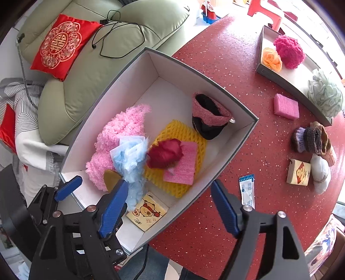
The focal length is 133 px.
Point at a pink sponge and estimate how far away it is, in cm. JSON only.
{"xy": [185, 166], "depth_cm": 20.5}
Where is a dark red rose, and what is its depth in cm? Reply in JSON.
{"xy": [164, 153], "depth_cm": 18.1}
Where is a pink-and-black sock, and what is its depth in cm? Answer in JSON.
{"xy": [209, 116], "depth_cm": 18.0}
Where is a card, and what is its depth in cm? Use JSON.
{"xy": [147, 211], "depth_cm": 23.1}
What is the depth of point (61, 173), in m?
0.19
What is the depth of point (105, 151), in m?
0.21
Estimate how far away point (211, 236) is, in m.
0.23
